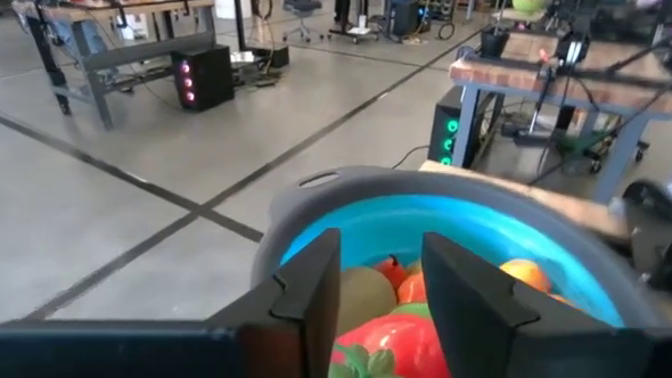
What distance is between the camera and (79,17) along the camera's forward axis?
2.574 meters

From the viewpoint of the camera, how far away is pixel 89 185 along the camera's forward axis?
231.3 centimetres

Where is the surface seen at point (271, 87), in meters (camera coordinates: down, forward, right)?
(-1.063, 3.862, -0.667)

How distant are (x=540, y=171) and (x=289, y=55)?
364.5 cm

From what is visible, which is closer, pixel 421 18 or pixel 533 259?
pixel 533 259

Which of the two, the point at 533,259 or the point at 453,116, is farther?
the point at 453,116

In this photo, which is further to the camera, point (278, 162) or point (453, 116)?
point (278, 162)

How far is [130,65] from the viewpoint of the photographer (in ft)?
11.309

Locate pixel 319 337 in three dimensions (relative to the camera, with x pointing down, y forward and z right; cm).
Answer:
(2.9, 7.3, -0.3)

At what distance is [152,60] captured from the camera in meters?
3.490

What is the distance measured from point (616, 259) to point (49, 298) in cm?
195.6

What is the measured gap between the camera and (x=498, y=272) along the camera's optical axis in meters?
0.076

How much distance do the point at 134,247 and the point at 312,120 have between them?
5.839 feet

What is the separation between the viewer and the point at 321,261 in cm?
8.3

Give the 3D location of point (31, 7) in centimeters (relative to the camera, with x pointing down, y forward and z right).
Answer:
(-135.9, 281.0, -227.5)

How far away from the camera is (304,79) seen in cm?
410.2

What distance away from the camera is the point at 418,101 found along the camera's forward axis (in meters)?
3.550

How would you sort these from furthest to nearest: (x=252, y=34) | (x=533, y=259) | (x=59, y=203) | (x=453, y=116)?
(x=252, y=34)
(x=59, y=203)
(x=453, y=116)
(x=533, y=259)

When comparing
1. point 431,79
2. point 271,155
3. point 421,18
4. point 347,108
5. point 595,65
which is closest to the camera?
point 595,65

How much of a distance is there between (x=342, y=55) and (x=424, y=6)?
168.9 cm

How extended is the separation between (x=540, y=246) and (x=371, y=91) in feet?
12.179

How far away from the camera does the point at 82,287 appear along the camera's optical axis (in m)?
1.609

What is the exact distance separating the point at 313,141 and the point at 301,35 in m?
3.242
